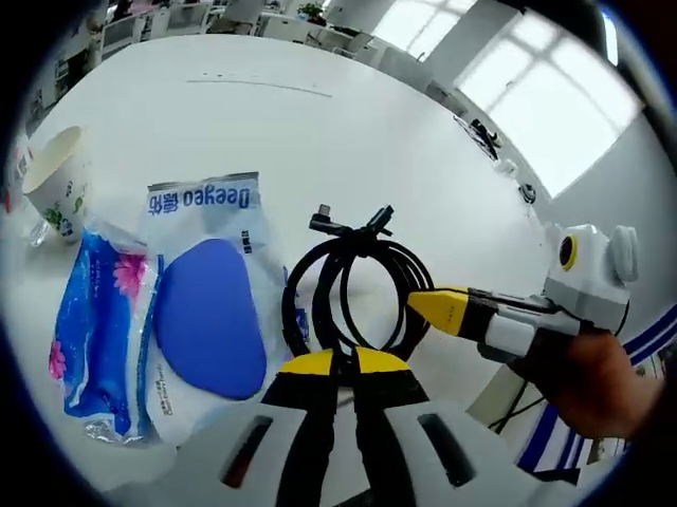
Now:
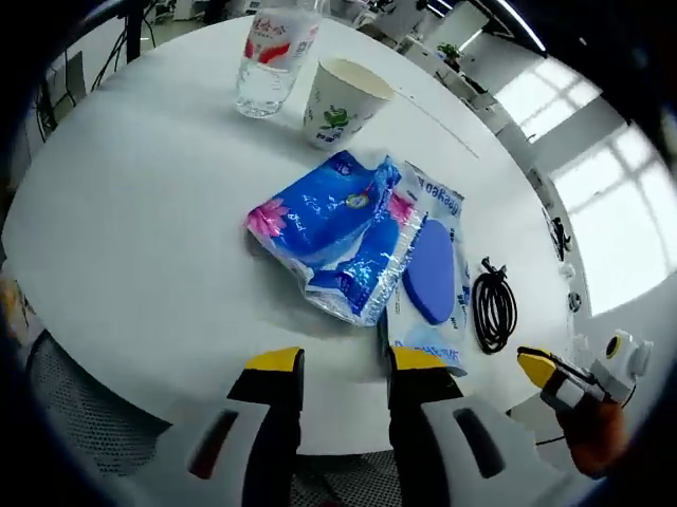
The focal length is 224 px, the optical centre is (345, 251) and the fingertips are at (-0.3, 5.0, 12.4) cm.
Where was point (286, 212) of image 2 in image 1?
[60, 345]
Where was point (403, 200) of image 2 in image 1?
[135, 255]
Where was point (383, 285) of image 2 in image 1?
[134, 388]
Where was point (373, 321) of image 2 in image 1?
[139, 434]
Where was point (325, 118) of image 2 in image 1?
[51, 223]
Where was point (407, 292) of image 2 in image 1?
[179, 375]
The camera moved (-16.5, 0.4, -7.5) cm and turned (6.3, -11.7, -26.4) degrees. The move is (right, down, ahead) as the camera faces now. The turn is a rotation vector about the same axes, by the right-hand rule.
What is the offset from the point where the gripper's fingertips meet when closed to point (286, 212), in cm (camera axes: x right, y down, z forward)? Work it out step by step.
In image 1: (60, 345)
Lens distortion: too large to triangulate
Depth by eye ≈ 15.4 cm
Right of the camera ≈ -4.2 cm
Down from the camera ≈ -2.8 cm
From the fingertips = (right, down, depth) - fingertips = (-4.2, -2.8, 15.4) - (-0.3, 5.0, 12.4) = (-3.9, -7.8, 3.0) cm
Would closing now pinch that exact spot? no
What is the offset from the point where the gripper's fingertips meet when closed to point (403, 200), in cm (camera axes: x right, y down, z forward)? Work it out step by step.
In image 1: (135, 255)
Lens distortion: too large to triangulate
Depth by eye ≈ 20.5 cm
Right of the camera ≈ 5.5 cm
Down from the camera ≈ -4.9 cm
From the fingertips = (right, down, depth) - fingertips = (5.5, -4.9, 20.5) - (-0.3, 5.0, 12.4) = (5.8, -9.9, 8.1) cm
Would closing now pinch that exact spot? no
